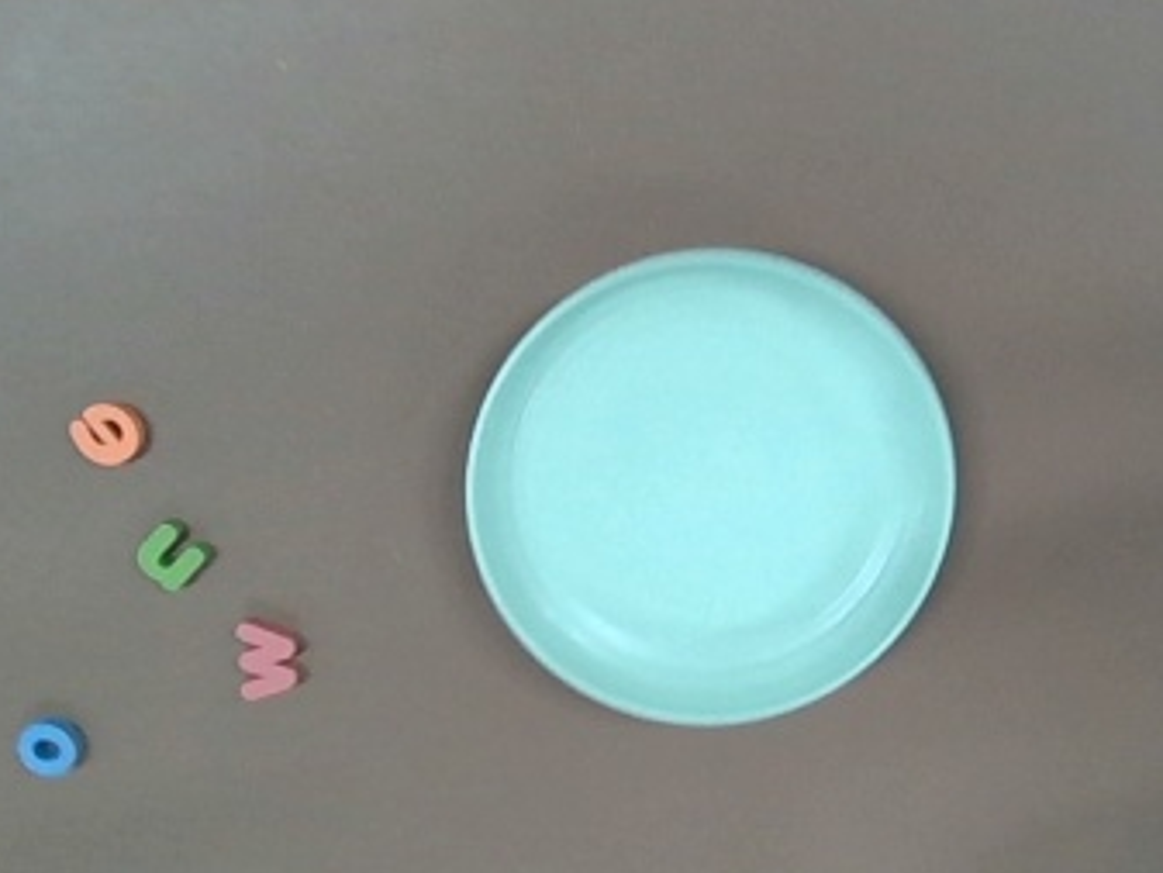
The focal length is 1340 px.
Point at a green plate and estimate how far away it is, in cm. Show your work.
Location: (712, 491)
Opposite edges: (467, 488), (957, 488)
Span in pixels = 957 - 467 = 490 px
Physical span: about 19.9 cm
Depth = focal length * physical span / span in pixels = 1340 * 19.9 / 490 = 54.4 cm
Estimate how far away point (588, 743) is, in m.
0.599
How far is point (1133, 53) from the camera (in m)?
0.523
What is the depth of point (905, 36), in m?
0.517
